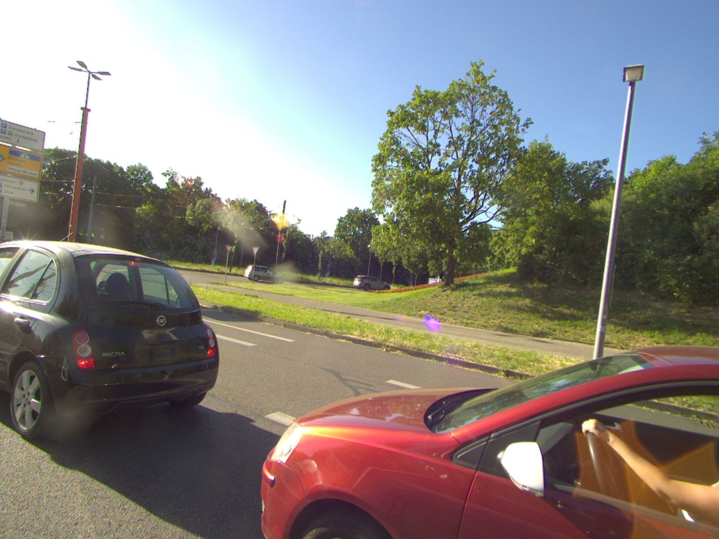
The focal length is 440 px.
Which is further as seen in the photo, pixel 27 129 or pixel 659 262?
pixel 27 129

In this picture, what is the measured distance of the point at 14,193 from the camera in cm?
1960

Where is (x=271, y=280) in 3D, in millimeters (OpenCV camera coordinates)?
(-8455, 1049, 42026)

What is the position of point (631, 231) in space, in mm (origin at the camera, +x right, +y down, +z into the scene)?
(11714, -1549, 19818)

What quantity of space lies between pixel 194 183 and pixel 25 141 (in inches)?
2354

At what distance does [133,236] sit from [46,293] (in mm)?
72225

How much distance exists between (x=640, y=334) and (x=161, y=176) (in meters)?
74.0

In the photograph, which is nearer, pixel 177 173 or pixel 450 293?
pixel 450 293

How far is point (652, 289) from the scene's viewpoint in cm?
1845

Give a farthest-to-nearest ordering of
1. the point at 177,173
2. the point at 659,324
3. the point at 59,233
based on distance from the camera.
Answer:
the point at 177,173 > the point at 59,233 > the point at 659,324

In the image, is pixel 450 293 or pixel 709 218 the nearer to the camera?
pixel 709 218

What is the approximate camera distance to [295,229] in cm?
6206

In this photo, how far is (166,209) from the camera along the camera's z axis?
71.5 m

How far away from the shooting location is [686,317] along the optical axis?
53.9ft

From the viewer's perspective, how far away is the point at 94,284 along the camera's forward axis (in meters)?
3.56

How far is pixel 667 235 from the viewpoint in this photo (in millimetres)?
19437

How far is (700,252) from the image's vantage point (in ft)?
60.4

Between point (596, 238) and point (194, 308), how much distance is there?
2070 centimetres

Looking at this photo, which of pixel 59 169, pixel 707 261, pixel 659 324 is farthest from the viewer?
pixel 59 169

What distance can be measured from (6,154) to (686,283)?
94.2 ft

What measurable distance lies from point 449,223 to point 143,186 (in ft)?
210

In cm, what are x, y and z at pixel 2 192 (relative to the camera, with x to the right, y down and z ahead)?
(-1606, -331, 1923)

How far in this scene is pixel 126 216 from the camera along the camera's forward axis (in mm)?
62592
